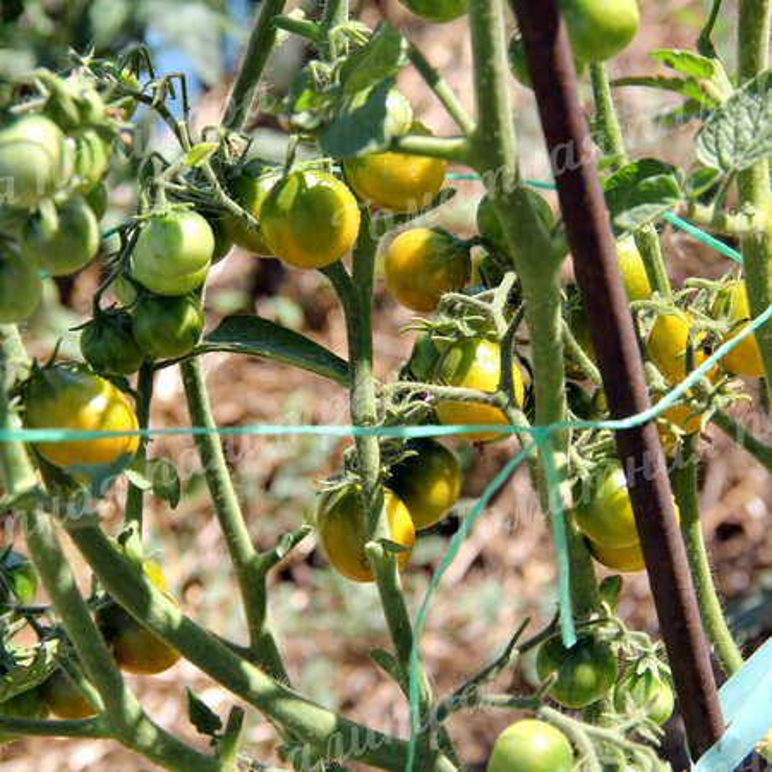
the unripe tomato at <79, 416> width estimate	4 centimeters
